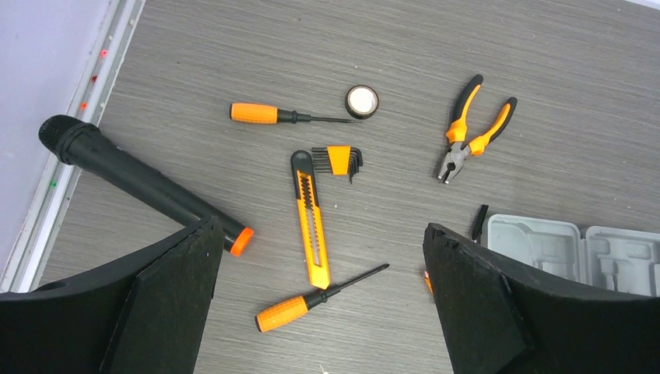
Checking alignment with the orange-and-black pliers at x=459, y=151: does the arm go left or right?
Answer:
Right.
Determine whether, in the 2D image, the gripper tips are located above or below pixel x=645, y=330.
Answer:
Above.
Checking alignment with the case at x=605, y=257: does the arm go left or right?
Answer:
Right.
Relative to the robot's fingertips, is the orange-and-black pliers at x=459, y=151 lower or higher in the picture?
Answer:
Higher.
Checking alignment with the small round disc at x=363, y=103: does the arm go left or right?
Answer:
Right.
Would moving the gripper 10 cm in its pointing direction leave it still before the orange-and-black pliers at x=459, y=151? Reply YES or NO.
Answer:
YES.
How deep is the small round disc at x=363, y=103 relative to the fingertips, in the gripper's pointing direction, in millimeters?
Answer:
269 mm.
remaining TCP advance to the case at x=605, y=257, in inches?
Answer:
4.7 in.
